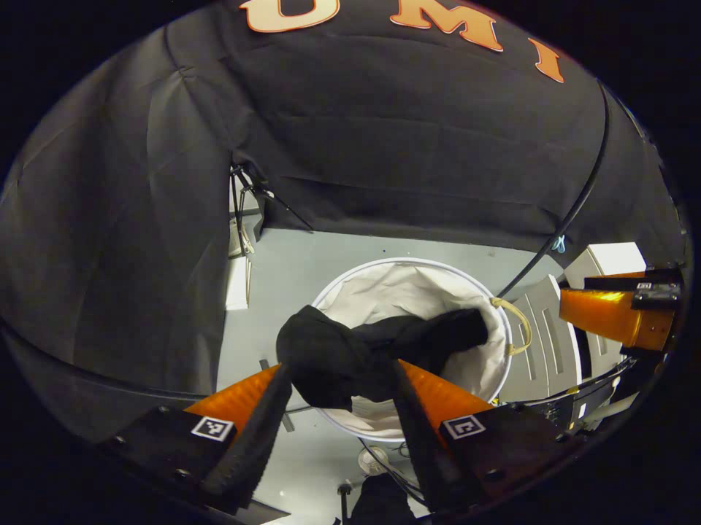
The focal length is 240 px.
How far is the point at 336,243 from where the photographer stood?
102.9cm

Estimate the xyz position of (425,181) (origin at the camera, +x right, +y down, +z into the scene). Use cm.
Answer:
(29.6, -35.8, 83.2)

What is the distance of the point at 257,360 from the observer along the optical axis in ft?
2.34

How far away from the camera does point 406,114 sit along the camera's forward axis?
2.021ft

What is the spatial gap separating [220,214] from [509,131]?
3.589 ft

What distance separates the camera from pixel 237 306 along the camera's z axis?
2.726ft

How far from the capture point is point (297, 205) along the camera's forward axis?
974 millimetres

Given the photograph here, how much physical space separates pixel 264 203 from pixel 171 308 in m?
0.62

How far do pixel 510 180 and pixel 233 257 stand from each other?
1219 mm

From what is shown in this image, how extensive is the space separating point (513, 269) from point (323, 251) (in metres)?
0.97

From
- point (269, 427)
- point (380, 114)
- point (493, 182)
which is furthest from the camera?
point (493, 182)

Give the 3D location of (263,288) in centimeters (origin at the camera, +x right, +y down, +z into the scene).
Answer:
(-35.2, 11.9, 89.0)

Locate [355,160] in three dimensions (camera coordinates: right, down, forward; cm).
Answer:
(2.2, -43.2, 78.9)

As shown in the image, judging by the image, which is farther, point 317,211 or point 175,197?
point 317,211

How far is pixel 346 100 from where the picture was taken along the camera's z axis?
1.930ft

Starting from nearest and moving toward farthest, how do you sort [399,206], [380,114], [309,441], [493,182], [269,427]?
[269,427]
[309,441]
[380,114]
[493,182]
[399,206]

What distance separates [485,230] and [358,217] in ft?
1.97

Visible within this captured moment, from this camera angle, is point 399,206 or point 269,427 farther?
point 399,206

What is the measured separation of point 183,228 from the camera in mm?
600

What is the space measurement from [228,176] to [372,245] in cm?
68.2

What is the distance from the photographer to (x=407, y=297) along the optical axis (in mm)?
498

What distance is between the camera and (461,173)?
75.8cm
